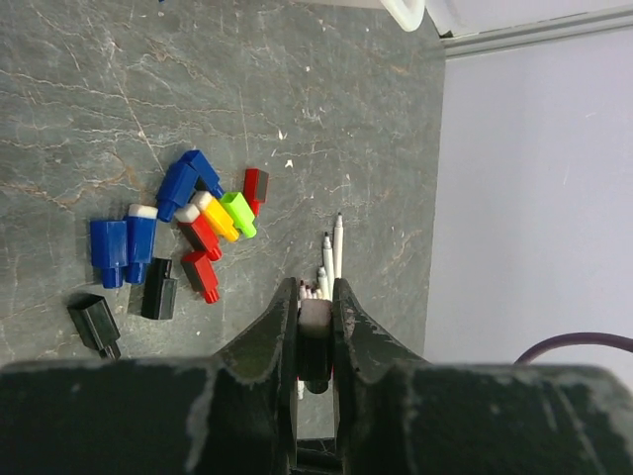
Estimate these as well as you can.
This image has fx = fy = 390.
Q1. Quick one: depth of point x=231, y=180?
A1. 268 millimeters

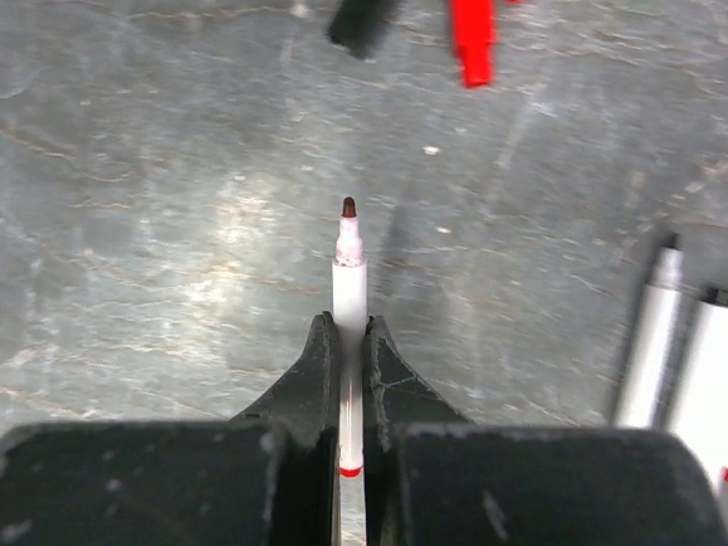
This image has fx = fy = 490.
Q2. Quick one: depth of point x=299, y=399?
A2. 85 millimeters

